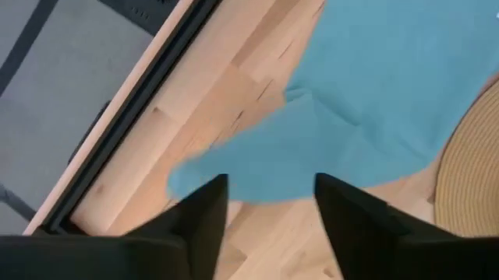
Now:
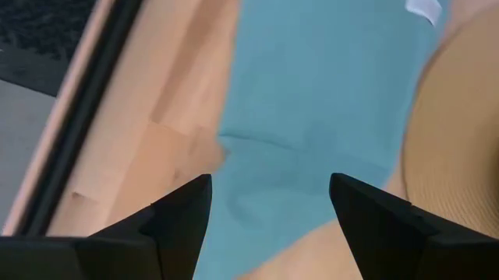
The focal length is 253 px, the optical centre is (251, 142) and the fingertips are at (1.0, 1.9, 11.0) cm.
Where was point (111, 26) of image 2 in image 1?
out of view
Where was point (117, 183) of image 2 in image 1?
[191, 109]
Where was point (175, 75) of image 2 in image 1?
[262, 29]
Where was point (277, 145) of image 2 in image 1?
[332, 111]
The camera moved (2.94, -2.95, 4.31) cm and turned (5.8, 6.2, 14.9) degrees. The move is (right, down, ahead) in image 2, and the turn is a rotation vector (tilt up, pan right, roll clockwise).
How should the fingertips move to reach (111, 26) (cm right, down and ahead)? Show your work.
Same point in image 1: out of view, so can't triangulate
Depth by eye: about 25.2 cm
Right of the camera: about -14.2 cm
Down from the camera: about -11.7 cm
From the fingertips = (right, down, depth) - fingertips = (-14.2, -11.7, 25.2) - (1.0, 1.9, 11.0) = (-15.2, -13.6, 14.2) cm
Between the fingers? no
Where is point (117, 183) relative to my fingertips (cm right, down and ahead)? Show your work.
Same point in image 1: (191, 109)
Lens distortion: small
With the camera's turn undone = (191, 109) rotated by (-5.8, -6.2, -14.9) degrees = (158, 154)
Shift in x = 158 - 117 = 41 px
Pixels from centre = 158 - 251 = -93 px
Depth = (focal length * move right - pixels from centre * move ahead) / shift = (253 * 2.94 - (-93) * 4.31) / 41 = (743.82 - (-400.83)) / 41 = 1144.65 / 41 = 27.9 cm
Right of the camera: about -15.0 cm
Down from the camera: about 4.6 cm
From the fingertips = (right, down, depth) - fingertips = (-15.0, 4.6, 27.9) - (1.0, 1.9, 11.0) = (-16.0, 2.7, 16.9) cm
Between the fingers? no
